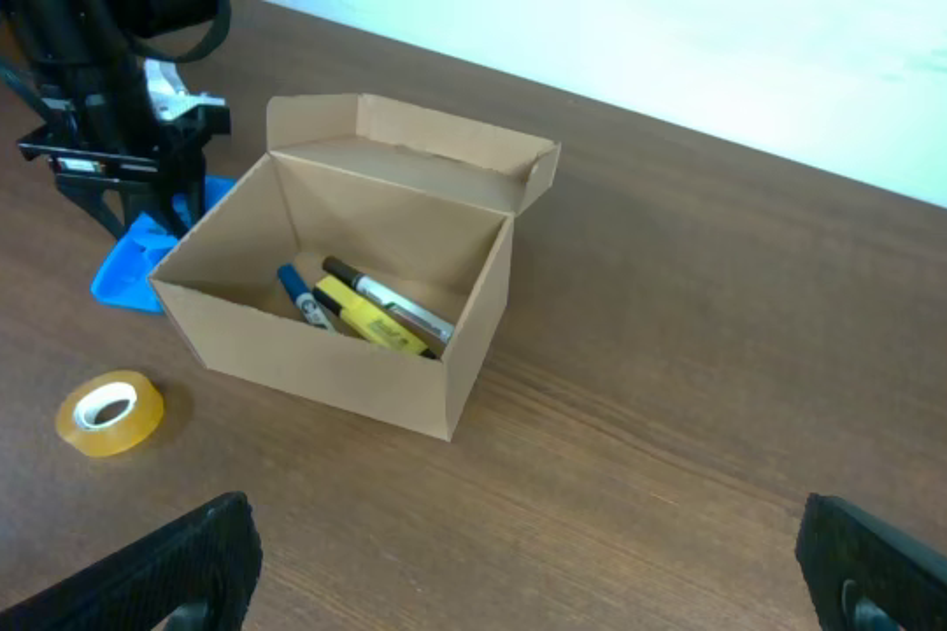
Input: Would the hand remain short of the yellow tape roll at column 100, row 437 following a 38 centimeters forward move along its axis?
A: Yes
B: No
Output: B
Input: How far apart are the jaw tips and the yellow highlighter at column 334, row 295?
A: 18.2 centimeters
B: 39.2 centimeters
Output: B
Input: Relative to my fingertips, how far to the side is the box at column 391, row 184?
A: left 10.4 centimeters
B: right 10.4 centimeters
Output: A
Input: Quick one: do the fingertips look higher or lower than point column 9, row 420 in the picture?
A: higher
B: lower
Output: B
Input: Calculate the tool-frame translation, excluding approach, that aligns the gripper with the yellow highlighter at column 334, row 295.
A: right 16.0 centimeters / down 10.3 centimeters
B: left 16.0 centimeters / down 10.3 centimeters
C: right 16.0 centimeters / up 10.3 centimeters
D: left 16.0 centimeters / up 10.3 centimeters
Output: B
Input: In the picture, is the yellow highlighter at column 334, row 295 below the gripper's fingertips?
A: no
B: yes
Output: A
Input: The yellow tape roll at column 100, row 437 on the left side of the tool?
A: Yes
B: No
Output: A
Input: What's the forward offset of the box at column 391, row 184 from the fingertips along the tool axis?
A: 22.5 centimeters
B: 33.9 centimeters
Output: B
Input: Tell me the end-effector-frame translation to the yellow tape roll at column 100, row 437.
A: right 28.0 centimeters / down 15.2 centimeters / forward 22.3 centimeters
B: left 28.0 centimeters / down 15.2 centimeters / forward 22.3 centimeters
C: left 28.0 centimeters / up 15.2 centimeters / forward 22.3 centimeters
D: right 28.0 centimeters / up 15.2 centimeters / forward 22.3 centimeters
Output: B
